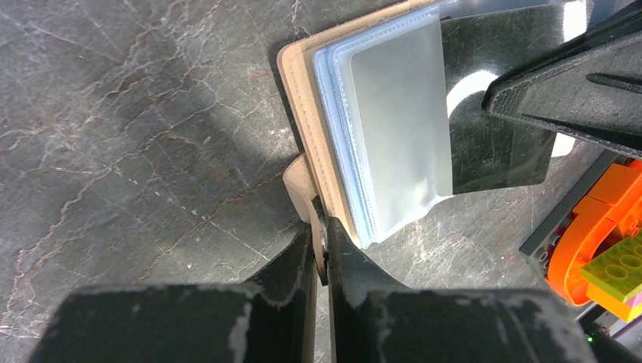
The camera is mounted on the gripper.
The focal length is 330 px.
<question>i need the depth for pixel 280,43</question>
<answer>11.3 centimeters</answer>
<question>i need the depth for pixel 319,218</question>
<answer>14.7 centimeters</answer>
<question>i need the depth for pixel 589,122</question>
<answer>13.3 centimeters</answer>
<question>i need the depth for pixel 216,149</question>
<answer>11.8 centimeters</answer>
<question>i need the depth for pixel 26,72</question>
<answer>8.7 centimeters</answer>
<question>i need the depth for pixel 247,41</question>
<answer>10.8 centimeters</answer>
